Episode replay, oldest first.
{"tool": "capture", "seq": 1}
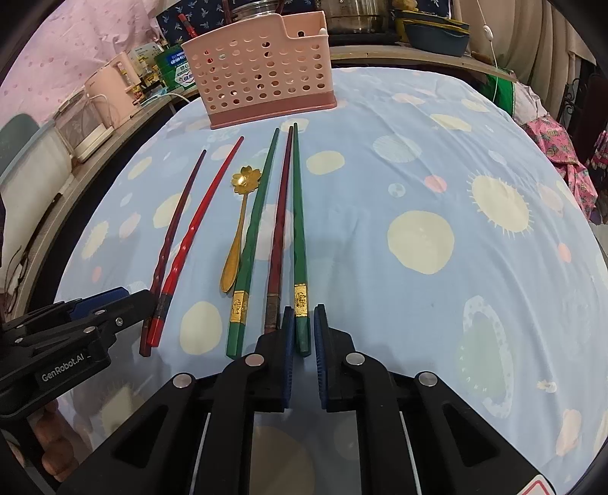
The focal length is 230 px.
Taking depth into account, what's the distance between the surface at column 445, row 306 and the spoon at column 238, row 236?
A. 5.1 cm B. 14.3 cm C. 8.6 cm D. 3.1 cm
B

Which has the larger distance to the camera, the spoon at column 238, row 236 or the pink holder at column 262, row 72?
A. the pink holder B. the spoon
A

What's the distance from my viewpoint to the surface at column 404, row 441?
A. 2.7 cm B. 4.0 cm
B

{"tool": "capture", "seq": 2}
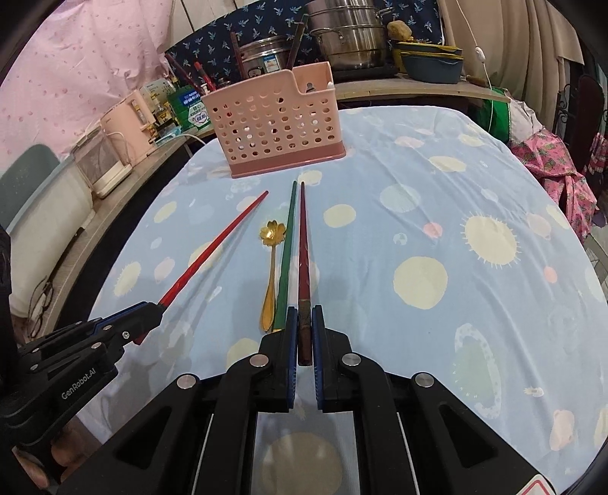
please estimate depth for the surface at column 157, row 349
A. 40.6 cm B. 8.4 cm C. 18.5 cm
C

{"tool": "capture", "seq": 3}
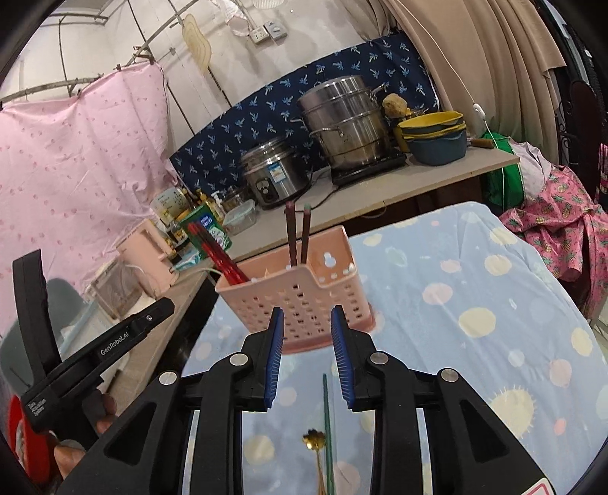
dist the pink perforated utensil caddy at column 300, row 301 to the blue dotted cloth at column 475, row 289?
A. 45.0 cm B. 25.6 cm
B

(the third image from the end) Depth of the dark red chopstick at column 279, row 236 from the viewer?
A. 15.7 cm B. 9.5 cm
A

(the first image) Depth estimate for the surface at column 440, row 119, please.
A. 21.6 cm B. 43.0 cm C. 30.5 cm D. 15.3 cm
A

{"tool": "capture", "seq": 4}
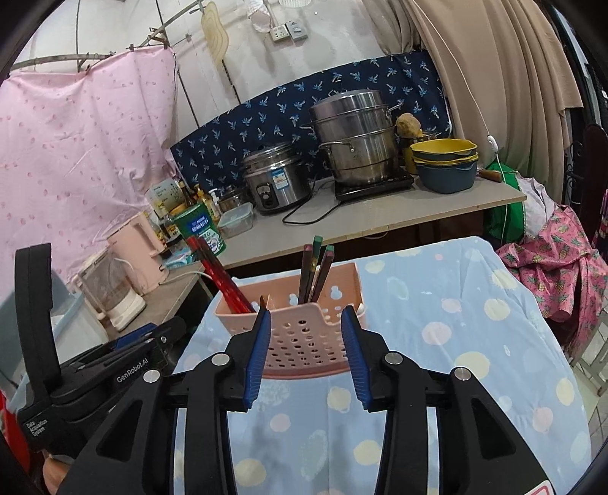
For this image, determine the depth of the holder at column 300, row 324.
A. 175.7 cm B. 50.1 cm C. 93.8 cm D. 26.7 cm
D

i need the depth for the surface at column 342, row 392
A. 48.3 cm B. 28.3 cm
B

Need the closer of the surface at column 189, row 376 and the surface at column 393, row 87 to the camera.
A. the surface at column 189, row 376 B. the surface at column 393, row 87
A

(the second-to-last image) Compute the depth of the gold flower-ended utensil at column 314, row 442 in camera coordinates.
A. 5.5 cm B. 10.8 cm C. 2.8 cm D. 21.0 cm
D

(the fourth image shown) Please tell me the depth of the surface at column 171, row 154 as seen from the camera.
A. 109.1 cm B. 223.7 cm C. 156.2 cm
A

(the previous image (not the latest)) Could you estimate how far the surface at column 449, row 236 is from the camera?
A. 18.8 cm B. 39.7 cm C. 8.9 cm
B

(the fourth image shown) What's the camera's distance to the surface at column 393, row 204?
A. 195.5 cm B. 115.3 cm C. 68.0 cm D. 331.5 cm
C

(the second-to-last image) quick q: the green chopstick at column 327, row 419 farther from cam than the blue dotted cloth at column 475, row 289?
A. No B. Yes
A

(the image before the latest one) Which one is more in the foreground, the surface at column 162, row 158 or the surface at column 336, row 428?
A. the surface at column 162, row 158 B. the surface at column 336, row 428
B

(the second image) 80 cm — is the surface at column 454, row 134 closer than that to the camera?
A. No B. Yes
B

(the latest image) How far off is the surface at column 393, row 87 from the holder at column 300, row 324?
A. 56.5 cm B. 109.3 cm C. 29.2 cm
B

